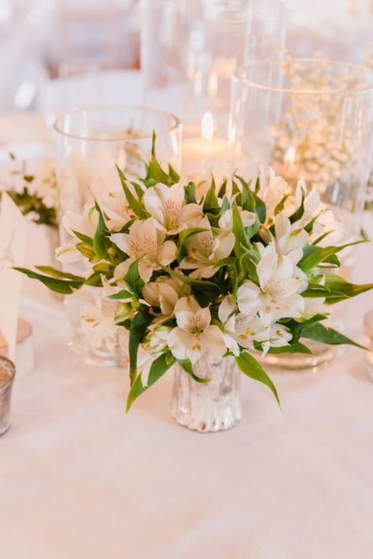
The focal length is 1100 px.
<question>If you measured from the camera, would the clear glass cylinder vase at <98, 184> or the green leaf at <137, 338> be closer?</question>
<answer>The green leaf is closest.</answer>
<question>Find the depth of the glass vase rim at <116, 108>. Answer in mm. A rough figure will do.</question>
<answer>Approximately 1017 millimetres.</answer>
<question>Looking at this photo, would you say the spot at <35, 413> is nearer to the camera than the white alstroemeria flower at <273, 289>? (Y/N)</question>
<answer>N.</answer>
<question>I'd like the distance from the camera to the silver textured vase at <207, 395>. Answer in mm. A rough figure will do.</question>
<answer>That's 895 millimetres.</answer>
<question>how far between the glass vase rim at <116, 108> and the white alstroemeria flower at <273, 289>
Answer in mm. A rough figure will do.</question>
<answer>approx 303 millimetres</answer>
